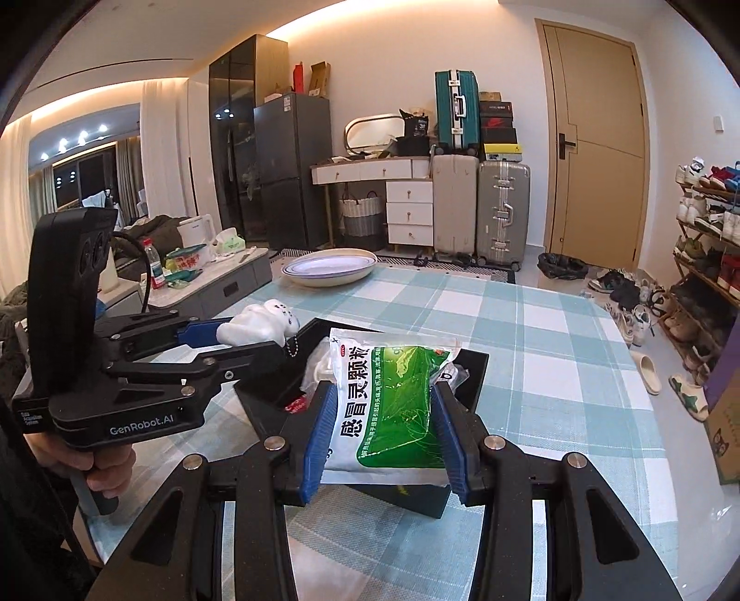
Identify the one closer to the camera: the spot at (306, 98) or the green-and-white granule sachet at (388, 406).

the green-and-white granule sachet at (388, 406)

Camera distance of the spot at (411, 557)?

approx. 0.144m

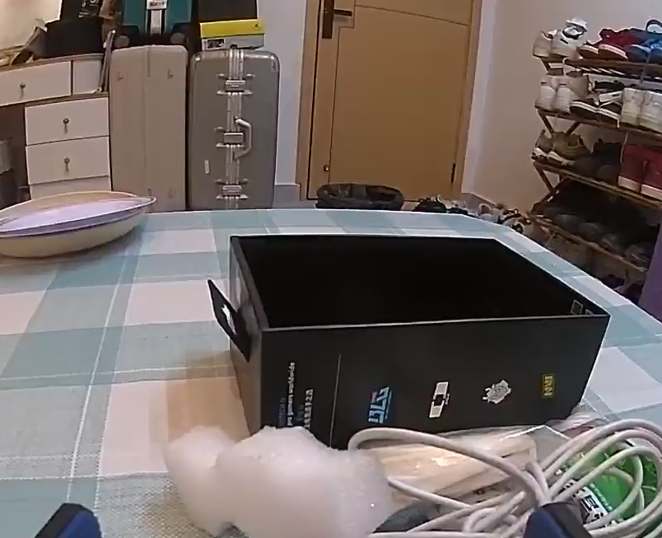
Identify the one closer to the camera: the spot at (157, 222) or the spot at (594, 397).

the spot at (594, 397)

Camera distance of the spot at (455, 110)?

approx. 2.653m

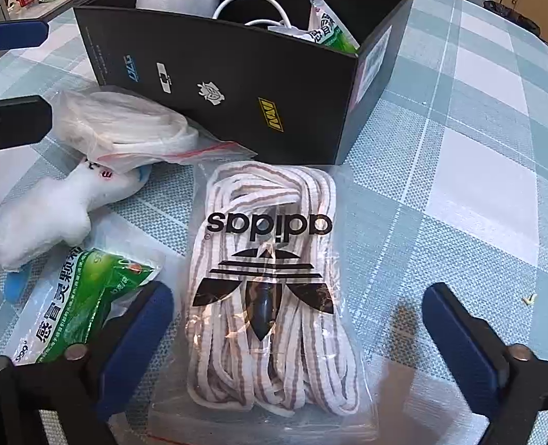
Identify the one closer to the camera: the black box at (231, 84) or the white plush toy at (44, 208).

the white plush toy

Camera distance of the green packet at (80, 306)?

approx. 0.109m

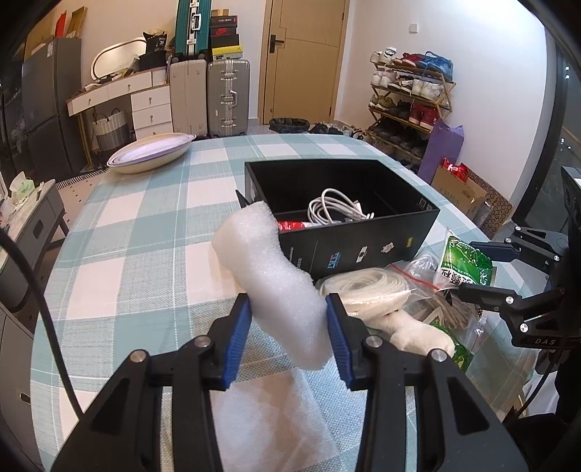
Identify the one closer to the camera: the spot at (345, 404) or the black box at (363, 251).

the spot at (345, 404)

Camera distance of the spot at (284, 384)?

approx. 0.135m

